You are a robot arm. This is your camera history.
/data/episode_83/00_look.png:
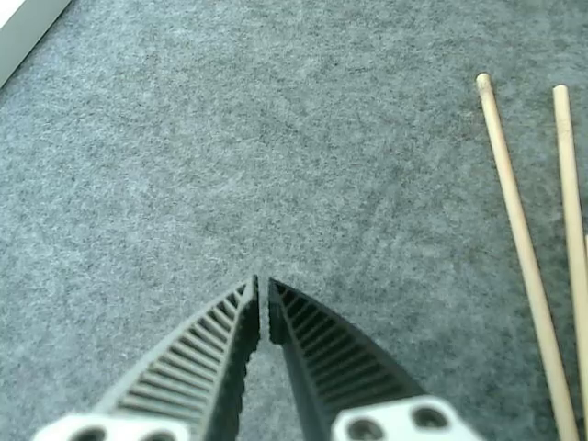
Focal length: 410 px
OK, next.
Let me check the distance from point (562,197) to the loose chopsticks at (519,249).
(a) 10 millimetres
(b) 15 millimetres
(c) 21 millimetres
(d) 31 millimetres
d

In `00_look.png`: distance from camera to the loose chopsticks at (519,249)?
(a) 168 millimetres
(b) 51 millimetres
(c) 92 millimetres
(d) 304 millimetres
a

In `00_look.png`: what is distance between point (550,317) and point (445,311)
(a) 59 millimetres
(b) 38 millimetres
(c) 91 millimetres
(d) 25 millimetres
b

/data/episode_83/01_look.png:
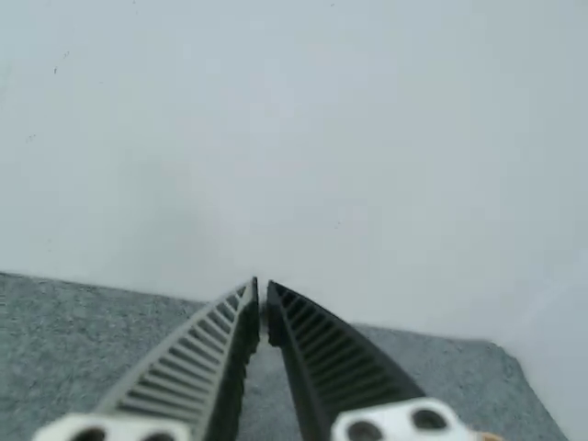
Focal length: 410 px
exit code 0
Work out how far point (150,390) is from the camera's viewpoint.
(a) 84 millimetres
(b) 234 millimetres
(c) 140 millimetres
a

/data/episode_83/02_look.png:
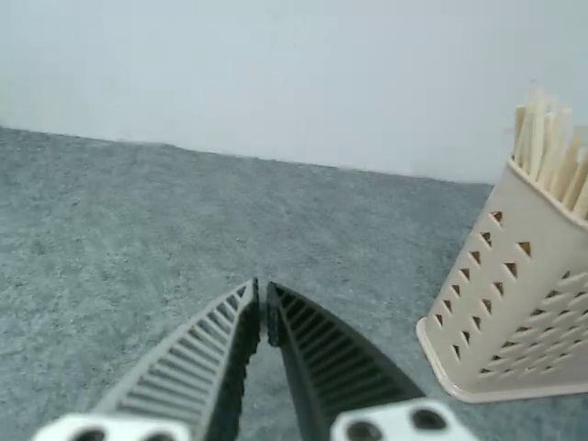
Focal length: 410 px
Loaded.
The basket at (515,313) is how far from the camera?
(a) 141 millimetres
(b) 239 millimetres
b

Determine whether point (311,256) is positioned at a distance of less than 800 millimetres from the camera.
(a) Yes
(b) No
a

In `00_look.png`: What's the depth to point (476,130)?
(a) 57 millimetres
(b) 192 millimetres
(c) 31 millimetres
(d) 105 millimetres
b

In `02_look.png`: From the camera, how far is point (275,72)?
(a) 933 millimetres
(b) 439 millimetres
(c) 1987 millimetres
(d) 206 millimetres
b

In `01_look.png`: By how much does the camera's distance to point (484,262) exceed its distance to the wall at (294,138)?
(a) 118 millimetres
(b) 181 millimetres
b

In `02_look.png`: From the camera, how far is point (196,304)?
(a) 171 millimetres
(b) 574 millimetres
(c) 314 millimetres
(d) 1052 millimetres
c

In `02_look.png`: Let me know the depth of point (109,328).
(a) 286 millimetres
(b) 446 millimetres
a

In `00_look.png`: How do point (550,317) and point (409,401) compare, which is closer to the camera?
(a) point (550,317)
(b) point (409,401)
b

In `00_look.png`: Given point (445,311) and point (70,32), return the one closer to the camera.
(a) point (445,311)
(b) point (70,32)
a

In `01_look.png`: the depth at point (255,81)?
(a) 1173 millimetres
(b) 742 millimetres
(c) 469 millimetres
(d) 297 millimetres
d

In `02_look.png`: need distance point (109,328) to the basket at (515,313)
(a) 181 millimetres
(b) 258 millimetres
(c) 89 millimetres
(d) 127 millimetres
b

